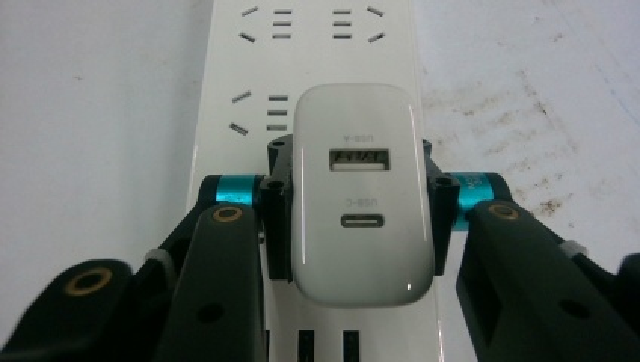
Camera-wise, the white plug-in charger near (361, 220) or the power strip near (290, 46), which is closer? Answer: The closer one is the white plug-in charger.
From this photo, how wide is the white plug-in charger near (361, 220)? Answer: Approximately 3.4 centimetres.
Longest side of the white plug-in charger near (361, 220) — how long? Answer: It comes to about 5.8 centimetres.
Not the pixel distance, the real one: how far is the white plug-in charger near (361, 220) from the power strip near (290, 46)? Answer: Straight line: 8.6 centimetres.
